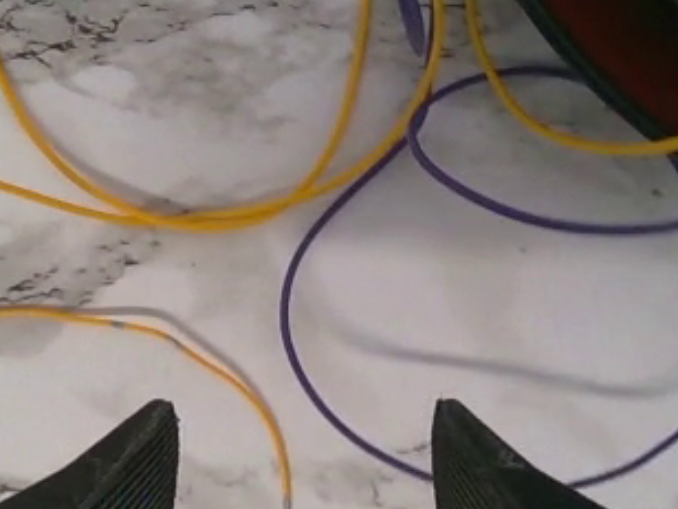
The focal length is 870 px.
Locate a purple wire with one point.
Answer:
[498,210]

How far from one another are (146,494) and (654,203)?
5.02 inches

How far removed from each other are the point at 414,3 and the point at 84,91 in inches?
2.82

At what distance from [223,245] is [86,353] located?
39 millimetres

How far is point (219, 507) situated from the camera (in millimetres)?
196

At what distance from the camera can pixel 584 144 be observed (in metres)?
0.170

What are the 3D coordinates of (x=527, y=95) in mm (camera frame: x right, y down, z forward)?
(39, -33, 185)

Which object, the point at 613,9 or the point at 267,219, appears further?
the point at 267,219

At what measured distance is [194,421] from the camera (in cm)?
19.3

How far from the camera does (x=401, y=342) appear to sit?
192mm

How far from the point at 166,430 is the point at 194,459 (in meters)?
0.068

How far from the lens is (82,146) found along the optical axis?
0.609 feet

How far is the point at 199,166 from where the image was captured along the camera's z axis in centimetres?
18.7

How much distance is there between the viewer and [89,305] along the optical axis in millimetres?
190

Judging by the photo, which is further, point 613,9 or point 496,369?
point 496,369

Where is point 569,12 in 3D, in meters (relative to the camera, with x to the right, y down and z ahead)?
(0.041, -0.043, 0.158)

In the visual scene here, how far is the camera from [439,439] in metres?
0.141
